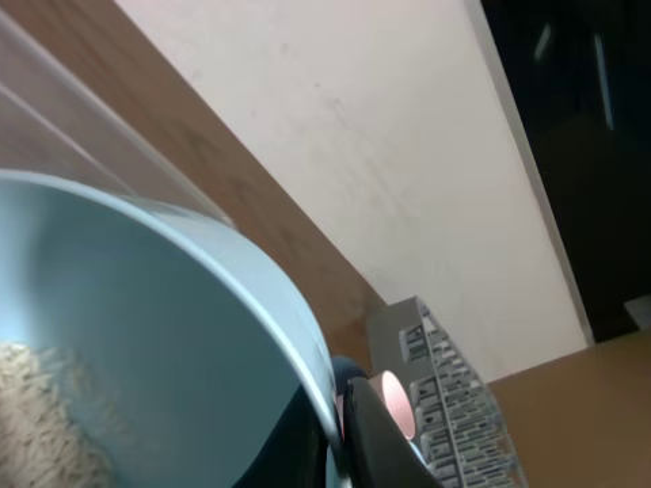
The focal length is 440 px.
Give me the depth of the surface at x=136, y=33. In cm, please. 51.7 cm
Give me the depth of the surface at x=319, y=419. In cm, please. 7.4 cm
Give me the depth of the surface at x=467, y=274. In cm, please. 89.3 cm
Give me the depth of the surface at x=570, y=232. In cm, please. 84.8 cm
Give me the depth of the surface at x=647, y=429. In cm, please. 96.2 cm
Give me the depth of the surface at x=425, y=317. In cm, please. 79.0 cm
